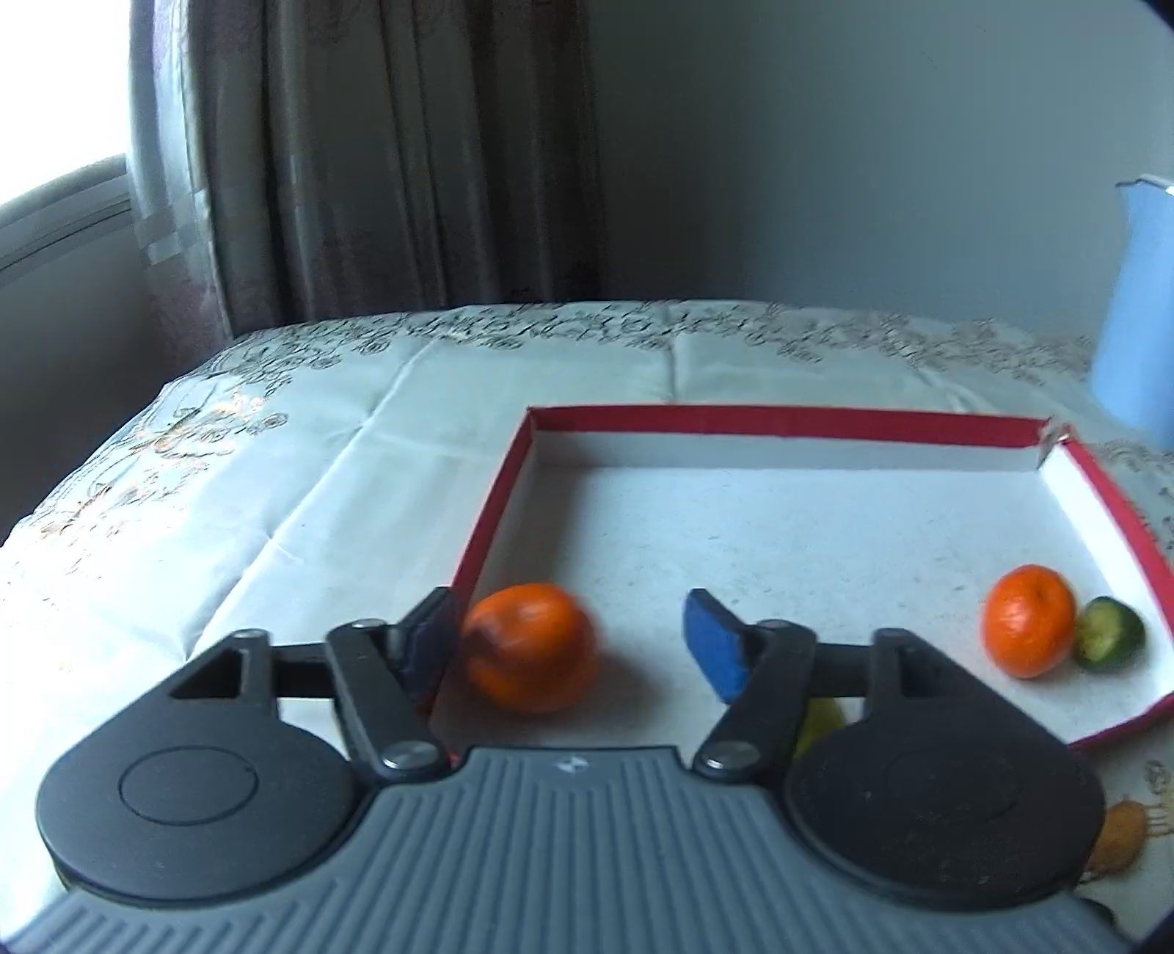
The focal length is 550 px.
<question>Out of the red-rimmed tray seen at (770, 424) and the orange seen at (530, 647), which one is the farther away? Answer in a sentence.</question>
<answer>Of the pair the red-rimmed tray seen at (770, 424) and the orange seen at (530, 647), the one farther out is the red-rimmed tray.</answer>
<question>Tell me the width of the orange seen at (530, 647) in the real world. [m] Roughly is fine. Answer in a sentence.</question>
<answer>The orange seen at (530, 647) measures 0.04 meters across.</answer>
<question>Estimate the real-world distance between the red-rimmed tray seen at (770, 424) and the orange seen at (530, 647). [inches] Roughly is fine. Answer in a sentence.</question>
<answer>The red-rimmed tray seen at (770, 424) and the orange seen at (530, 647) sit about 7 inches from each other.</answer>
